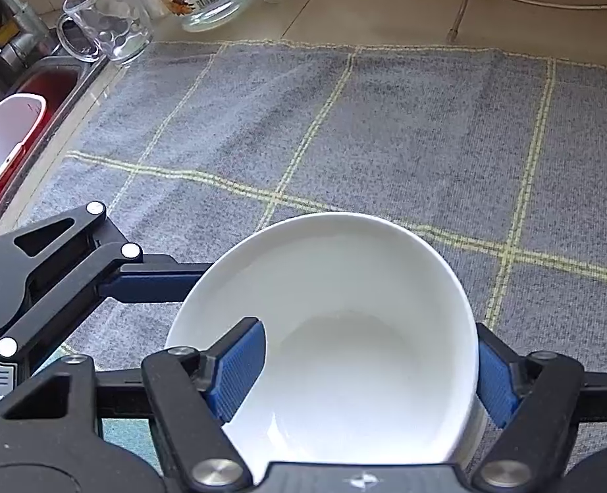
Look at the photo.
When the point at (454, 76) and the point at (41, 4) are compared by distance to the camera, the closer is the point at (454, 76).
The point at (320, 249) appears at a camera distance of 7 in.
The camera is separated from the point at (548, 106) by 11 in.
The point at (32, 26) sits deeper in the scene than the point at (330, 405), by 17 in.
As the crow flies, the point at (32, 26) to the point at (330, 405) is 28 in.
